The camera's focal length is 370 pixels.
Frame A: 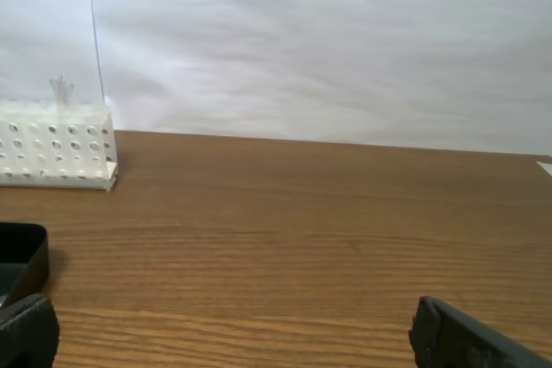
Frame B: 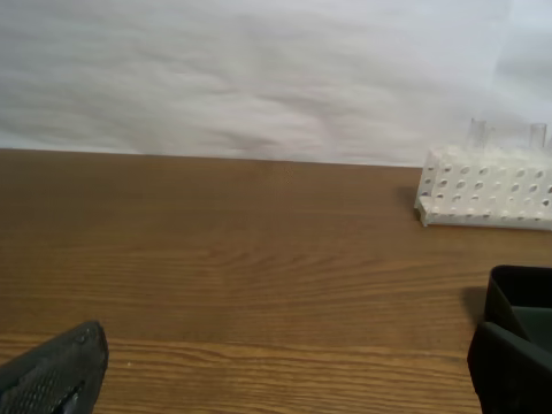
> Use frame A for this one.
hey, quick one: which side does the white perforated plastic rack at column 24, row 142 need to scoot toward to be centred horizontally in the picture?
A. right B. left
A.
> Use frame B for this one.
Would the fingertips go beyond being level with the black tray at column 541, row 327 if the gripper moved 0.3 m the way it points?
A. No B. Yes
B.
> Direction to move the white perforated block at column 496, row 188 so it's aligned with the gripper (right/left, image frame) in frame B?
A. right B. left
B.
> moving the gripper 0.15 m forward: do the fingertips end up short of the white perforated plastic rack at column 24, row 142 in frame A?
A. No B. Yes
B.
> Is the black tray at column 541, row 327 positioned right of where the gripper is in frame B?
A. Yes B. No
A.
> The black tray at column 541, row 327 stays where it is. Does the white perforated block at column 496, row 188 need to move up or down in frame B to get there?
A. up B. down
B.
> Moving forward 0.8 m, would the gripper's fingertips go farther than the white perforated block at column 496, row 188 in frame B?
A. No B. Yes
B.
